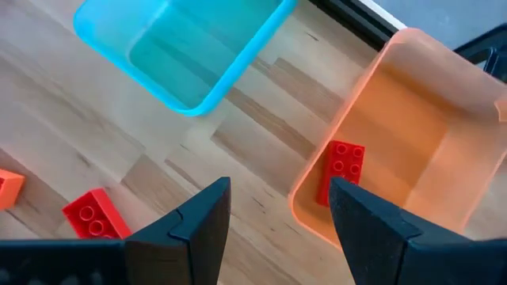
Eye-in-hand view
Moving sideways, through which edge could the red block at pixel <97, 222> leave the frame only after the longer trip: left or right? -> right
From which side should air be blown at the red block at pixel <97, 222> to move it away from the photo's middle, left or right? -> right
Want the translucent orange bin at pixel <420, 113> farther from the image centre? Push it from which side, right or left? -> left
